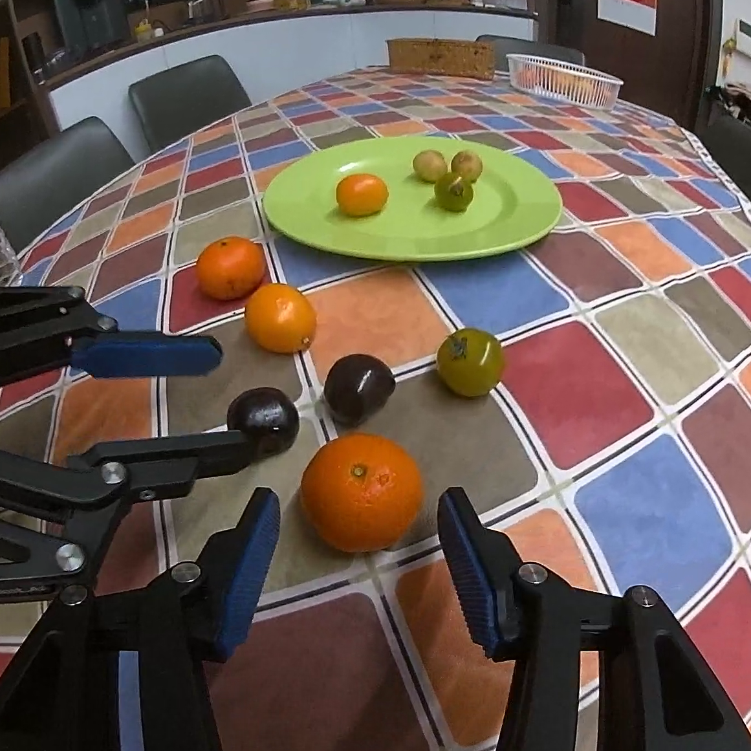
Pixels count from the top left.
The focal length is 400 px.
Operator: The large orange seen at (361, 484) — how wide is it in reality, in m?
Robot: 0.04 meters
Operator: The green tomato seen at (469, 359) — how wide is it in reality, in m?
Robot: 0.03 meters
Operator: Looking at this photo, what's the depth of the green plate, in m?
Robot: 0.24 meters
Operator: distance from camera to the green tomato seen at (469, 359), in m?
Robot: 0.15 meters
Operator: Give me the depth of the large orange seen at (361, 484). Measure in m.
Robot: 0.11 meters
